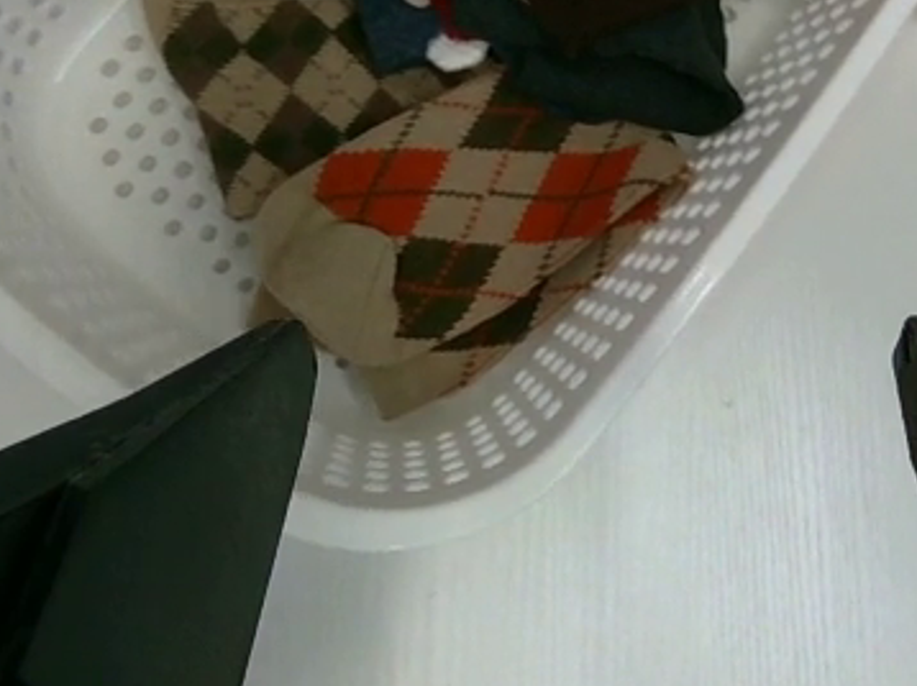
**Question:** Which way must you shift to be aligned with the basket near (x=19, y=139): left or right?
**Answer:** left

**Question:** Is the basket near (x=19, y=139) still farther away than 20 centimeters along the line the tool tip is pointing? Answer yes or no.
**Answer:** no

